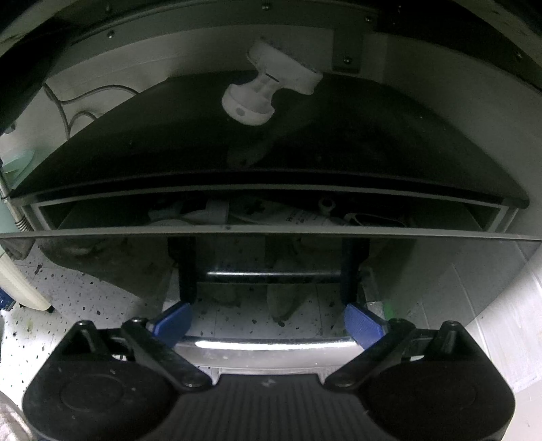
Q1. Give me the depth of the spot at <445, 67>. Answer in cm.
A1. Roughly 21.2 centimeters

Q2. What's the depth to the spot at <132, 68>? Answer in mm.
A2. Roughly 385 millimeters

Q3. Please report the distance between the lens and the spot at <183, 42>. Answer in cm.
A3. Roughly 34.4 centimeters

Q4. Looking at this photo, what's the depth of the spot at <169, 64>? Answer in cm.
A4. Roughly 37.9 centimeters

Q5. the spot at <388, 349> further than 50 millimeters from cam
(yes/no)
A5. Yes

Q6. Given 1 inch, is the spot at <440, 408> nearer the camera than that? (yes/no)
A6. No

